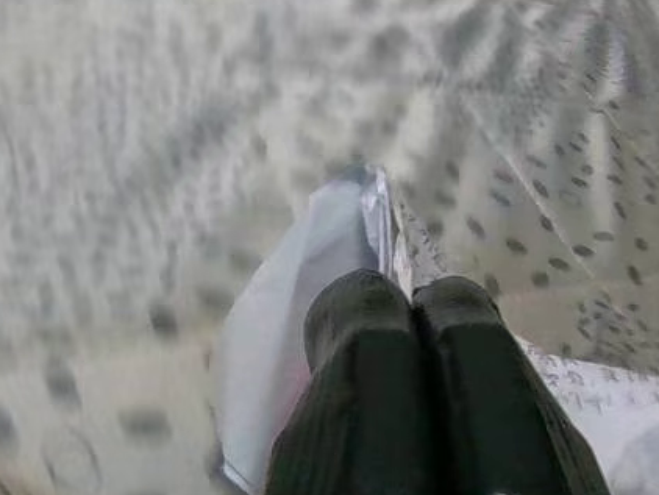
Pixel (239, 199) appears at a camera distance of 0.169 metres.
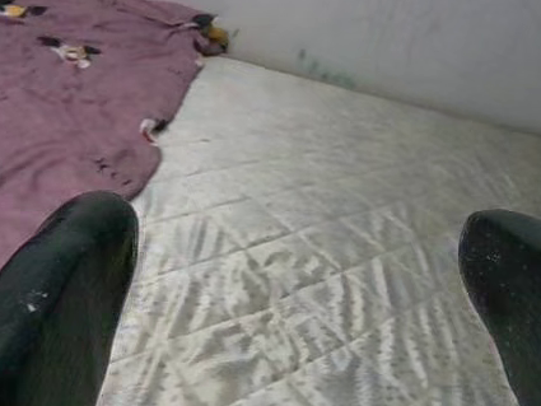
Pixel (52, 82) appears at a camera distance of 0.917 metres.
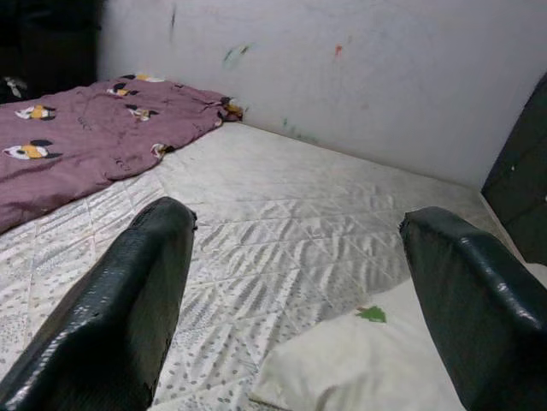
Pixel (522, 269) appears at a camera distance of 0.066 metres.
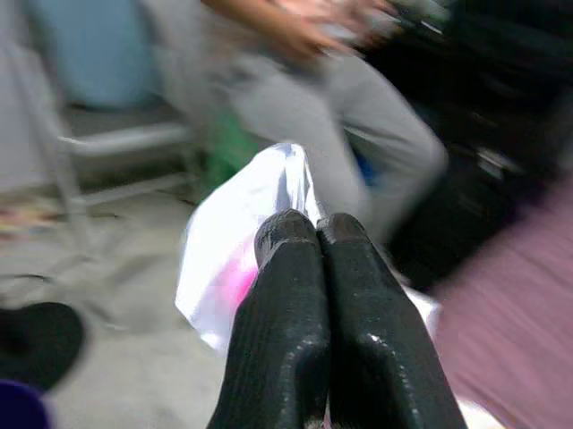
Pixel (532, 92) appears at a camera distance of 0.850 metres.
